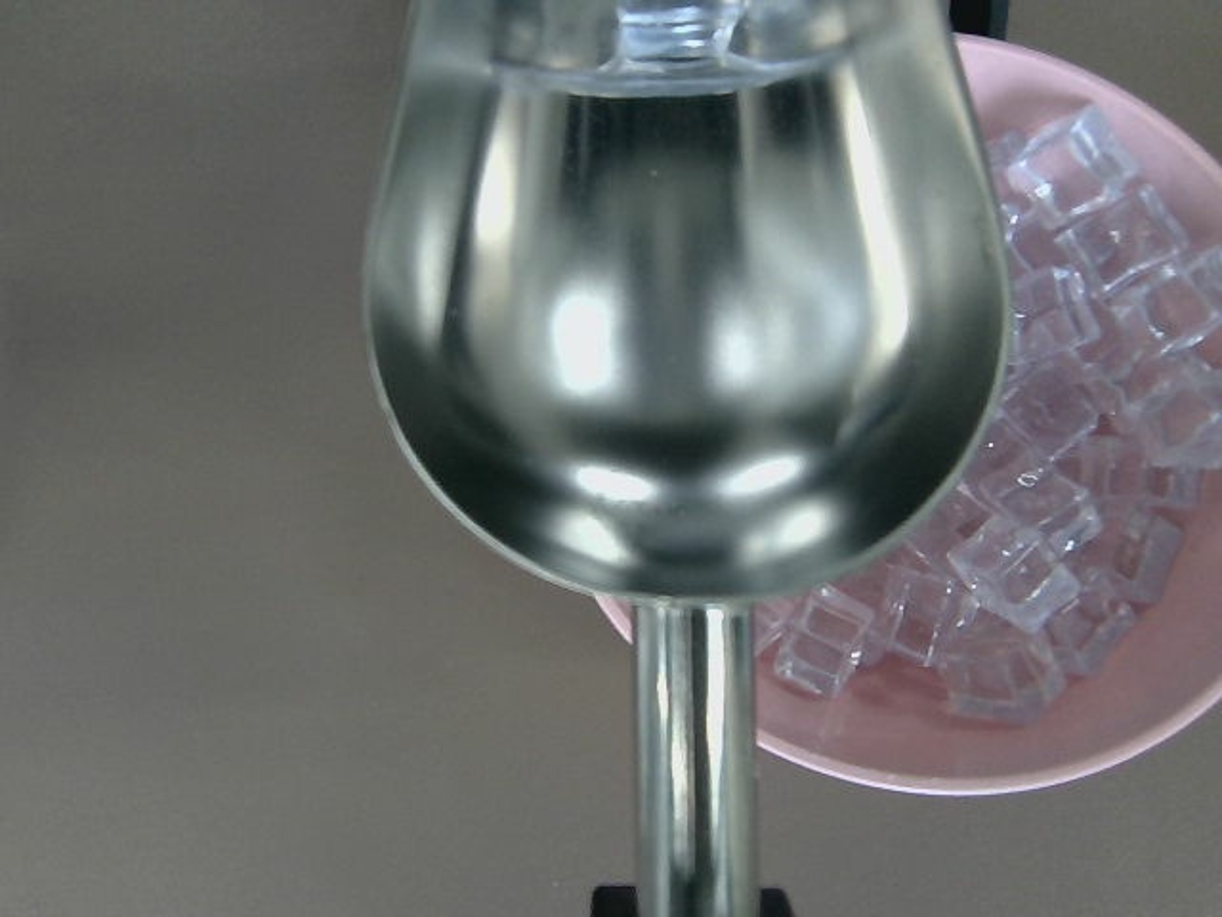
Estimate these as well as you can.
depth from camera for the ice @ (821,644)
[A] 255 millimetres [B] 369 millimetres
A

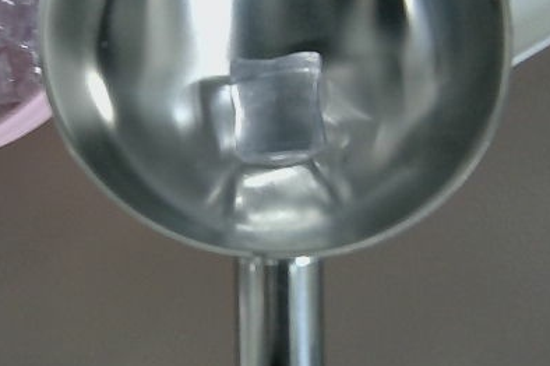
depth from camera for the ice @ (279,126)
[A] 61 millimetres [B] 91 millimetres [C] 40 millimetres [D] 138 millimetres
D

